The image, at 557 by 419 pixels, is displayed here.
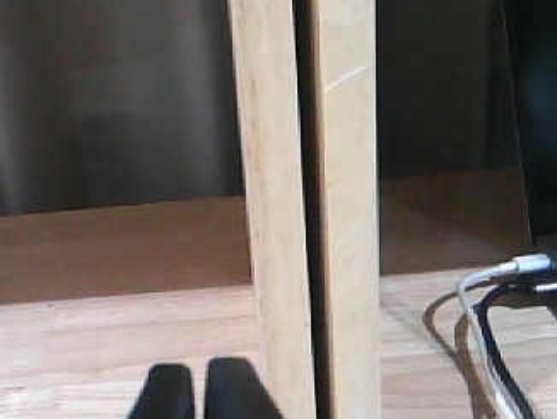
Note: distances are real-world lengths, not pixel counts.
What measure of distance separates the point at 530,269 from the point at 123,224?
0.262 m

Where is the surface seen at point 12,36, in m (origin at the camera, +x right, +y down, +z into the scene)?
(-0.199, -0.130, 0.619)

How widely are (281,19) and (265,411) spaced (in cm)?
16.7

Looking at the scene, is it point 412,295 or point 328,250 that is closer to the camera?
point 328,250

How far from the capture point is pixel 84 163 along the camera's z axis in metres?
0.666

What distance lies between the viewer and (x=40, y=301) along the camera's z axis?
0.479 metres

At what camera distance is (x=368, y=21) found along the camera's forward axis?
9.88 inches

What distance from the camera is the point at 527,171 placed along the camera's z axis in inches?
19.19

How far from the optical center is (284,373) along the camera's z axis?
0.971 feet

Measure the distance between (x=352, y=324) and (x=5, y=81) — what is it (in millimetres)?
433

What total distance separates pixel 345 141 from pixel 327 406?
108 mm

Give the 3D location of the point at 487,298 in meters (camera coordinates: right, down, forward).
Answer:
(0.103, 0.044, 0.432)

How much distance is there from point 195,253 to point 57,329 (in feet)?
0.350

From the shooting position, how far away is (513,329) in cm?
43.2

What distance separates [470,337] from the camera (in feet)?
1.396

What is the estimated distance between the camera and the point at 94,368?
16.36 inches

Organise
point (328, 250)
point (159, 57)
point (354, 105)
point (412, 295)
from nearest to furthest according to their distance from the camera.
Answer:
point (354, 105)
point (328, 250)
point (412, 295)
point (159, 57)

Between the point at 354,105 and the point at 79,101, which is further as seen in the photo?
the point at 79,101

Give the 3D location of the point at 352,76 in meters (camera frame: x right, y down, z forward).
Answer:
(0.022, -0.040, 0.258)

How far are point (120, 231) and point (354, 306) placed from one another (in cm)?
30.0

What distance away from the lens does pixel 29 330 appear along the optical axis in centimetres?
45.2

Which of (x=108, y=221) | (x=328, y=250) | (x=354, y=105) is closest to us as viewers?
(x=354, y=105)
